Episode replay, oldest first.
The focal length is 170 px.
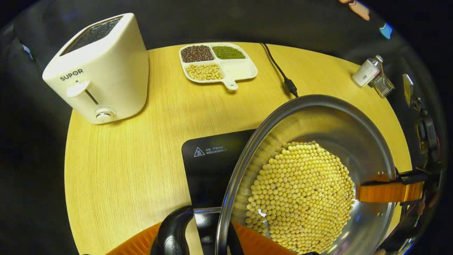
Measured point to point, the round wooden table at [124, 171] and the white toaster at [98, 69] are 0.16 m apart.
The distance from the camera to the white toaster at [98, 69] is 0.13 m.
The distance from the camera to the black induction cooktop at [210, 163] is 0.19 m.
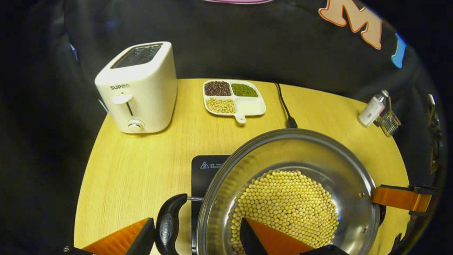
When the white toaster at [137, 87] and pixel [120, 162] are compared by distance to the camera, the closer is the white toaster at [137, 87].
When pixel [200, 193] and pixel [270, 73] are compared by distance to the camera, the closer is pixel [200, 193].
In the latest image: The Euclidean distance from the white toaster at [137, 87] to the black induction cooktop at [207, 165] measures 0.17 m.
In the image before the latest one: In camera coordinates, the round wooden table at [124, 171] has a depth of 0.19 m.
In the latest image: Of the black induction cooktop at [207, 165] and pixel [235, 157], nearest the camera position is pixel [235, 157].
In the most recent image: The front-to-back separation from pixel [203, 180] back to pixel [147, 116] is 0.04 m.
